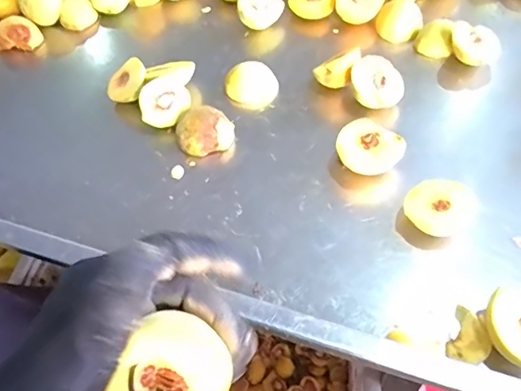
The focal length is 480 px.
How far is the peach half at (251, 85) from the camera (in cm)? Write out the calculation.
Edges: (224, 85), (279, 85)
True size ≈ 7.1 cm
Apparent size = 279 - 224 = 55 px
Distance = focal length × true size / apparent size = 480 × 7.1 / 55 = 62.0 cm
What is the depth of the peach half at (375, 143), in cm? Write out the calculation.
Edges: (339, 132), (397, 163)
True size ≈ 7.5 cm
Apparent size = √((397 - 339)² + (163 - 132)²) = 66 px
Distance = focal length × true size / apparent size = 480 × 7.5 / 66 = 54.5 cm
